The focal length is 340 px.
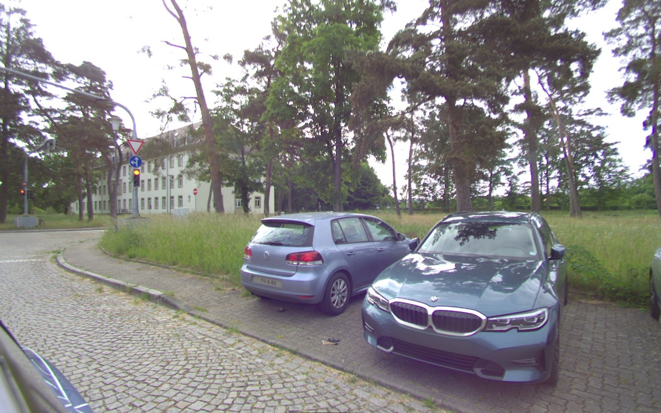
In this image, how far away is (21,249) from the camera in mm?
14980

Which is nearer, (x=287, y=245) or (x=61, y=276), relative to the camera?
(x=287, y=245)

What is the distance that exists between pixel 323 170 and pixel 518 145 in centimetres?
1522

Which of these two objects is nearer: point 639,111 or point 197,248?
point 197,248

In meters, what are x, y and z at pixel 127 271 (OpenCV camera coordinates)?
(-4.90, 1.58, 8.51)

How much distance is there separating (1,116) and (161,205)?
32.5 m

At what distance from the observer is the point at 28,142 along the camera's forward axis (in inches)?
1241

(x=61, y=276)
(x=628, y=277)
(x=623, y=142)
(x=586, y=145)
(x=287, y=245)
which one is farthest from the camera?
(x=586, y=145)

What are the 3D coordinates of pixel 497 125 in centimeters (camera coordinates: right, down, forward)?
(453, -204, 905)

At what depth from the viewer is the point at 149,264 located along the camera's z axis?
9078 mm

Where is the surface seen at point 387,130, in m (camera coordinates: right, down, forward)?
(1.50, -1.76, 8.31)

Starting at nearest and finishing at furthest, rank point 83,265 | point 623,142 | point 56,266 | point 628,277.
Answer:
point 628,277 < point 83,265 < point 56,266 < point 623,142

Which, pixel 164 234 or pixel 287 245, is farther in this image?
pixel 164 234

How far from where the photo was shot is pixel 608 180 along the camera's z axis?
79.4 meters

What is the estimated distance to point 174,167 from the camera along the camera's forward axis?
6027 centimetres

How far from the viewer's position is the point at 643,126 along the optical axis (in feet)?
130

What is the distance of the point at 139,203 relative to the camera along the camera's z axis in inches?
2718

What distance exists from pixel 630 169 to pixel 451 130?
304ft

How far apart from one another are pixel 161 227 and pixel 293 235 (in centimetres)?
647

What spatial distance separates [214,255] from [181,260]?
3.23ft

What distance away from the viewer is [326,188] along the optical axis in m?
25.8

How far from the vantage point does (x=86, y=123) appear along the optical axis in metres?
35.9

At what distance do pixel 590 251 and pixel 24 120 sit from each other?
160 ft
